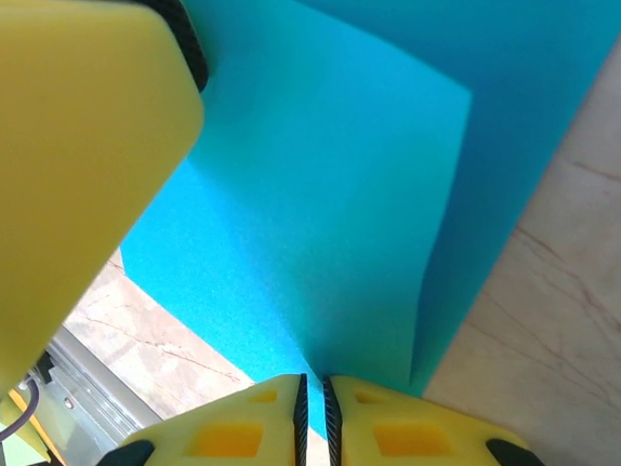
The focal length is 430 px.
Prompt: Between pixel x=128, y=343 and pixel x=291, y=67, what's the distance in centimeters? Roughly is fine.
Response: I'd say 15 centimeters.

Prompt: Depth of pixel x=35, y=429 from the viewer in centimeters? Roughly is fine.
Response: Estimated at 69 centimeters.

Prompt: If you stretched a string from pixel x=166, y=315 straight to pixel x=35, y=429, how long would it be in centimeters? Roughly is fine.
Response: It comes to 75 centimeters.

